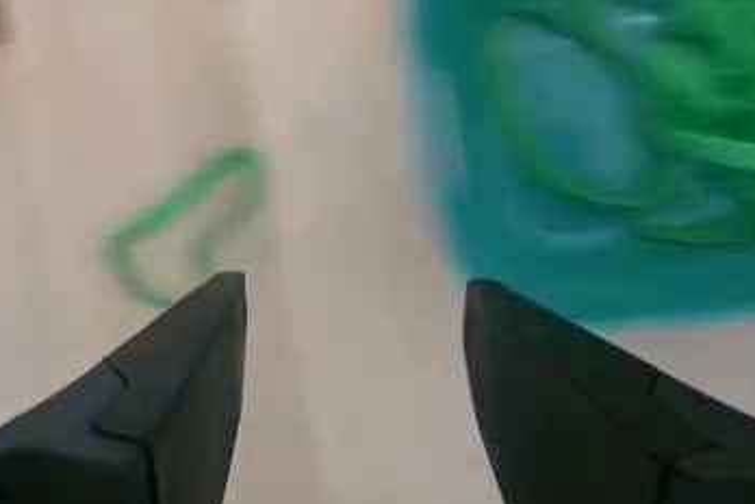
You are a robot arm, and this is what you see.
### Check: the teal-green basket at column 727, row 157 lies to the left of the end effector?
No.

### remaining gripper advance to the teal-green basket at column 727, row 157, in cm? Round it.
That'd be 7 cm.

